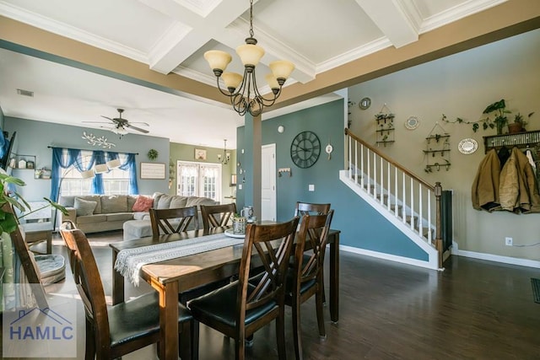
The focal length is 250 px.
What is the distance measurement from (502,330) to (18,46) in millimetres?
4807

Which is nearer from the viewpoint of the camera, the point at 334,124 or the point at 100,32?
the point at 100,32

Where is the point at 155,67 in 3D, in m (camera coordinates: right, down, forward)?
(-1.35, -1.33, 2.98)

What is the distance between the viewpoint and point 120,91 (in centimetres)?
418

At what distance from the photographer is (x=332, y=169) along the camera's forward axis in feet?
15.4

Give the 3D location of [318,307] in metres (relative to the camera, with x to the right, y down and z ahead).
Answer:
(0.37, 0.98, 1.94)

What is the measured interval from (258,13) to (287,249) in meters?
2.05

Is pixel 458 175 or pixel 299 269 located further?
pixel 458 175

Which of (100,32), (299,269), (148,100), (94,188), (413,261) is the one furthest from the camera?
(94,188)

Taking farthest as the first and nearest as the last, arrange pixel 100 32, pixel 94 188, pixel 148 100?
pixel 94 188
pixel 148 100
pixel 100 32

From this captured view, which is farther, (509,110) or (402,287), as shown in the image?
(509,110)

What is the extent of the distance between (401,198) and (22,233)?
5.37 m

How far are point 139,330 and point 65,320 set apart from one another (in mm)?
1599

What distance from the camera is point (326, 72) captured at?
324 cm

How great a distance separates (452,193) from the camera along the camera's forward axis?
4.32 meters

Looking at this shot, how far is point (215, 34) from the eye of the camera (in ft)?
7.85

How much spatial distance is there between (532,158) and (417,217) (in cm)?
171

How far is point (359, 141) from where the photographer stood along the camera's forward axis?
14.3ft

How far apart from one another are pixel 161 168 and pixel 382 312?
745 centimetres

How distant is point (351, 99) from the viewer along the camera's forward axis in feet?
18.3

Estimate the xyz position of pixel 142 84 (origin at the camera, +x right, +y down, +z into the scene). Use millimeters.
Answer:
(-1573, -1173, 3111)

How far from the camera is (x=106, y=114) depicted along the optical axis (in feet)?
18.2

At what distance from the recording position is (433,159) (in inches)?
179
